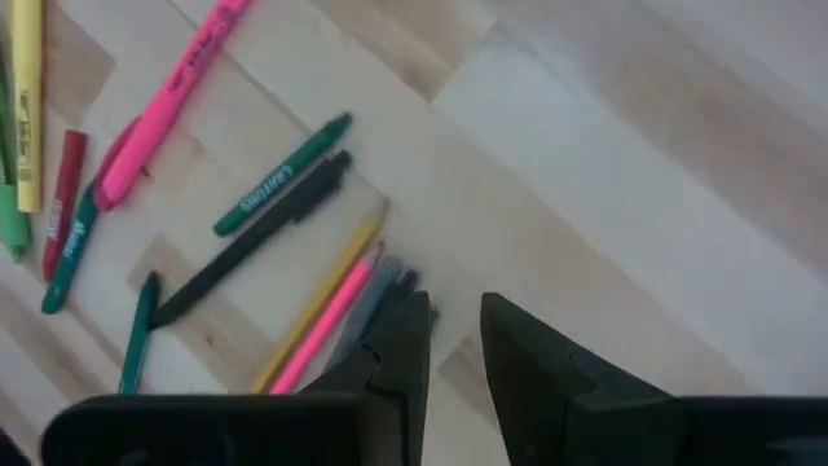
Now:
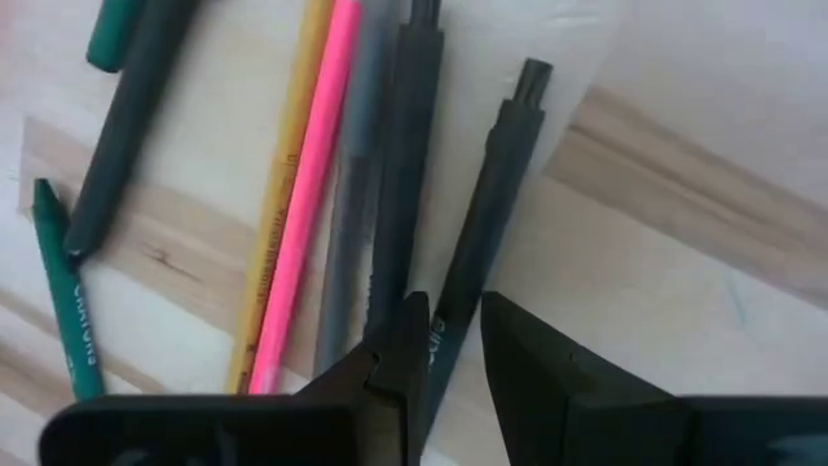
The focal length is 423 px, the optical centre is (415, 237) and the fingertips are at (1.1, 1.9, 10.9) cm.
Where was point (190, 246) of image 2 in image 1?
[228, 340]
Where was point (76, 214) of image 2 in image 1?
[171, 300]
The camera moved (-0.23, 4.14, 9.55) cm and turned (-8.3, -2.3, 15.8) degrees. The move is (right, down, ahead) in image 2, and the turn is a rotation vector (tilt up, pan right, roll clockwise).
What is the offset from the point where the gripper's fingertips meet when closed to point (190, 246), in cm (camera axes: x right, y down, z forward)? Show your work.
Same point in image 1: (228, 340)
Lens distortion: small
Without the rotation = (228, 340) rotated by (8.3, 2.3, -15.8) degrees = (278, 319)
Disparity in x = 278 - 190 = 88 px
Pixels from centre = 278 - 415 = -137 px
Depth = (focal length * move right - pixels from centre * move ahead) / disparity = (423 * (-0.23) - (-137) * 9.55) / 88 = (-97.29 - (-1308.35)) / 88 = 1211.06 / 88 = 13.8 cm
Right of the camera = (x - centre x) * depth / focal length = (190 - 415) * 13.8 / 423 = -7.3 cm
Down from the camera = (y - centre y) * depth / focal length = (246 - 237) * 13.8 / 423 = 0.3 cm
Offset = (right, down, depth) - fingertips = (-7.3, 0.3, 13.8) - (1.1, 1.9, 10.9) = (-8.4, -1.6, 2.9) cm
Between the fingers? no
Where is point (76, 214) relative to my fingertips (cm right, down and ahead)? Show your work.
Same point in image 1: (171, 300)
Lens distortion: small
Without the rotation = (171, 300) rotated by (8.3, 2.3, -15.8) degrees = (215, 297)
Disparity in x = 215 - 76 = 139 px
Pixels from centre = 215 - 415 = -200 px
Depth = (focal length * move right - pixels from centre * move ahead) / disparity = (423 * (-0.23) - (-200) * 9.55) / 139 = (-97.29 - (-1910)) / 139 = 1812.71 / 139 = 13.0 cm
Right of the camera ≈ -10.6 cm
Down from the camera ≈ -0.7 cm
Offset = (right, down, depth) - fingertips = (-10.6, -0.7, 13.0) - (1.1, 1.9, 10.9) = (-11.7, -2.6, 2.1) cm
Between the fingers? no
